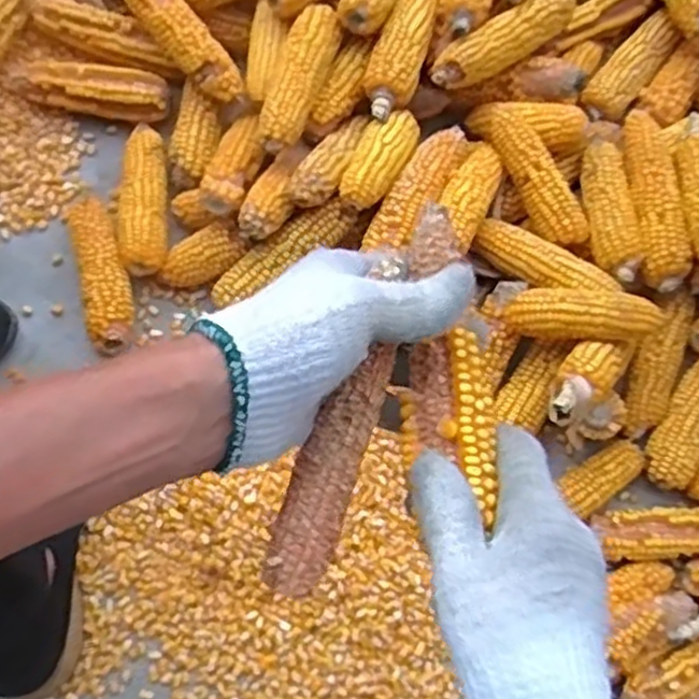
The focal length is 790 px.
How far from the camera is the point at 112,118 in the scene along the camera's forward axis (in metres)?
0.816

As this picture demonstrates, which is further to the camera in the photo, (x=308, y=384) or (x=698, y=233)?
(x=698, y=233)

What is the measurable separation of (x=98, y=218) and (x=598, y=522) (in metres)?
0.559

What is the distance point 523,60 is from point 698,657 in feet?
1.943

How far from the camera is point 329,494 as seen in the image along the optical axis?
37.2 cm

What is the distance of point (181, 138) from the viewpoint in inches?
31.68

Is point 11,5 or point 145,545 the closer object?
point 145,545

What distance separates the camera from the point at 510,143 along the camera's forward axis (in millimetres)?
764

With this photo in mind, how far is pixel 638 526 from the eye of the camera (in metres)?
0.731

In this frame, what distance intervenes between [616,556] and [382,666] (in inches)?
9.32

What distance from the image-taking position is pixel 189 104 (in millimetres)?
809

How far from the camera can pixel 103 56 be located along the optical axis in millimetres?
839

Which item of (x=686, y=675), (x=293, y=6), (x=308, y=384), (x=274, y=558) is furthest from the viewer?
(x=293, y=6)

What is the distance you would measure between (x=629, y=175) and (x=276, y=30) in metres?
0.376

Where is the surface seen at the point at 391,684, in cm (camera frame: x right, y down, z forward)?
(3.9, 30.7, 72.2)

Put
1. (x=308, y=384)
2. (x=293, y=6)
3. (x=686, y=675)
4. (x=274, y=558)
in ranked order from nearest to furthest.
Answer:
1. (x=308, y=384)
2. (x=274, y=558)
3. (x=686, y=675)
4. (x=293, y=6)

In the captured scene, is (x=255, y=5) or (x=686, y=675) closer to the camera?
(x=686, y=675)

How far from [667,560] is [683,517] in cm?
4.4

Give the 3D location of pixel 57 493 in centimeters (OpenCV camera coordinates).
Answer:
(-10.8, 5.3, 29.1)

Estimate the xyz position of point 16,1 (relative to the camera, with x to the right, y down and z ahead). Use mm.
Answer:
(-342, -357, 821)

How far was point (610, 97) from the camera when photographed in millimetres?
836

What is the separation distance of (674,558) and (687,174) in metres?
0.370

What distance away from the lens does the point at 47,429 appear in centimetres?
29.0
